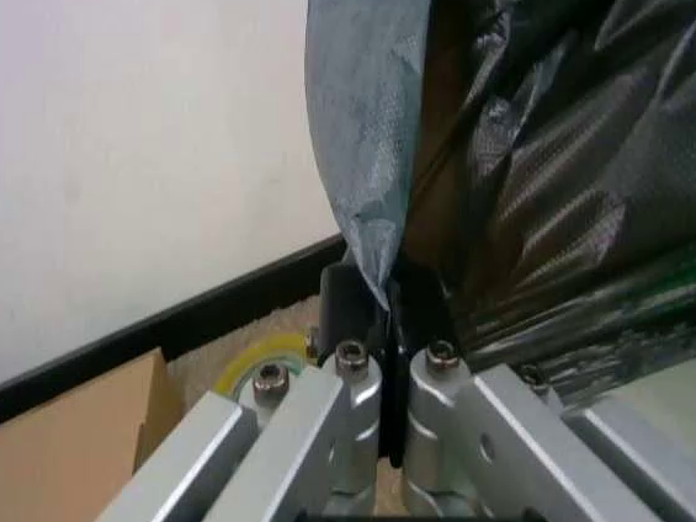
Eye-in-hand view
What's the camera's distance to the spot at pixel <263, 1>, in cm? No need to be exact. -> It's roughly 34 cm from the lens.
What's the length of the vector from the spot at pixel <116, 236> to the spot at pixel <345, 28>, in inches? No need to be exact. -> Roughly 15 in.
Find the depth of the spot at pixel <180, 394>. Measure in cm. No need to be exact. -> Maybe 43 cm.
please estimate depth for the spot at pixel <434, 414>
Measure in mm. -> That's 89 mm.
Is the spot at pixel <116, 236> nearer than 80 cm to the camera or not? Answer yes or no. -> yes
